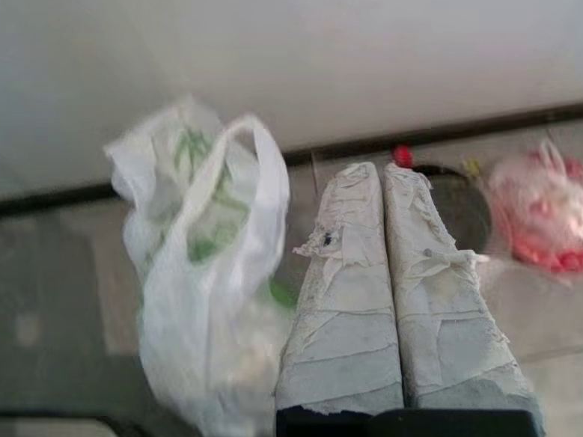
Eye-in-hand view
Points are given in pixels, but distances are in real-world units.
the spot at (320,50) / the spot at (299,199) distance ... 27 centimetres.
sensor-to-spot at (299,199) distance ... 79 centimetres.
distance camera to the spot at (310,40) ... 57 centimetres.
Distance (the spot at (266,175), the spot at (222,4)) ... 19 centimetres.
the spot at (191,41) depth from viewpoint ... 55 centimetres.
